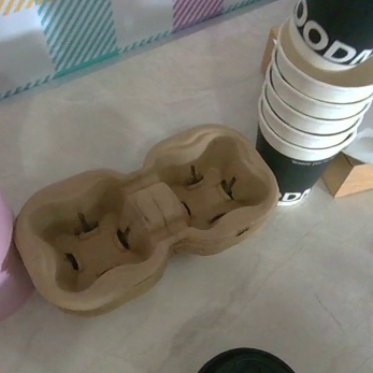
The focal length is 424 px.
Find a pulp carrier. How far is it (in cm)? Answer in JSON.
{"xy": [143, 216], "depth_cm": 34.5}
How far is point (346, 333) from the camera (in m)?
0.394
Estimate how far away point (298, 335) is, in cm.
38.9
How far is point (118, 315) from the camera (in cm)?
38.1
